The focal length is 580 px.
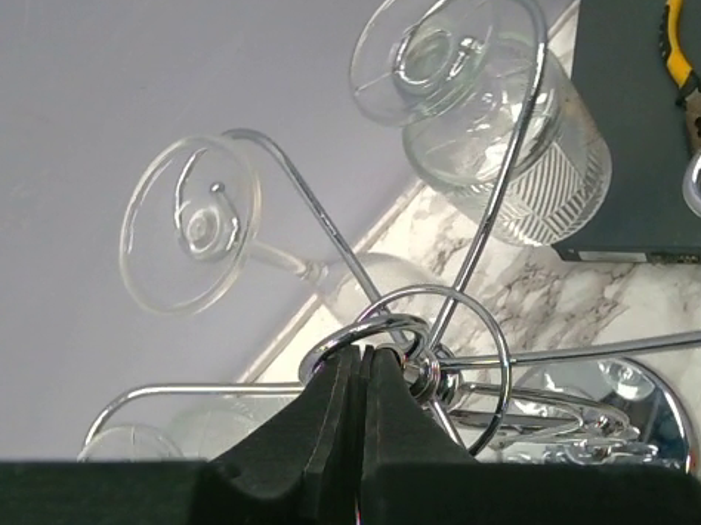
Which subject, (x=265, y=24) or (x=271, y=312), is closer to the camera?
(x=265, y=24)

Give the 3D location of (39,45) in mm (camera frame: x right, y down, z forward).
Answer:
(-178, -124, 347)

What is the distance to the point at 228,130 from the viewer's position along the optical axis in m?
0.45

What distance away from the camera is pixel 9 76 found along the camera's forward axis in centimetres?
34.8

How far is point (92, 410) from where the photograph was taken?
0.54m

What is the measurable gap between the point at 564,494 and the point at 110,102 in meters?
0.41

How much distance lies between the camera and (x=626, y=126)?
450mm

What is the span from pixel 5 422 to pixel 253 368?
22.8 centimetres

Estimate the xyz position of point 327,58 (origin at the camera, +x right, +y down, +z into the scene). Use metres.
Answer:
(-0.017, -0.160, 0.462)

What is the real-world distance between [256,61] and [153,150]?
9.8cm

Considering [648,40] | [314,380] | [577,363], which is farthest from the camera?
[648,40]

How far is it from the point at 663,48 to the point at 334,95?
10.43 inches

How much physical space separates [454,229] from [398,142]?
100 millimetres

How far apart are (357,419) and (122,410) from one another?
0.51 meters

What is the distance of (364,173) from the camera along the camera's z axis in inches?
22.09

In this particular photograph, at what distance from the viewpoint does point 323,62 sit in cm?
46.1

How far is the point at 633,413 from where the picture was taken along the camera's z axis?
40.3cm

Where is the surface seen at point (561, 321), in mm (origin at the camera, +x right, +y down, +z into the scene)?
(175, 49, 469)

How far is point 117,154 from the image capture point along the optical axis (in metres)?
0.41

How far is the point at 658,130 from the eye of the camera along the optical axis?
0.43 metres

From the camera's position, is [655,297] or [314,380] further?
[655,297]

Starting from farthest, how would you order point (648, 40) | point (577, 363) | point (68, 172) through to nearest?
1. point (648, 40)
2. point (577, 363)
3. point (68, 172)

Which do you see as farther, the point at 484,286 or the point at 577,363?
the point at 484,286
